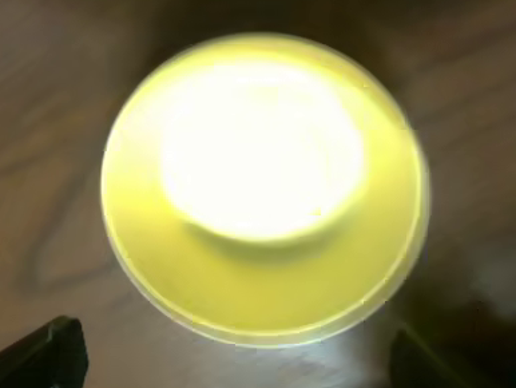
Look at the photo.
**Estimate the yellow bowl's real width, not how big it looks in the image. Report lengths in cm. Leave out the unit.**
12.5

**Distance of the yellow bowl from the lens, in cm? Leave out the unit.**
19.8

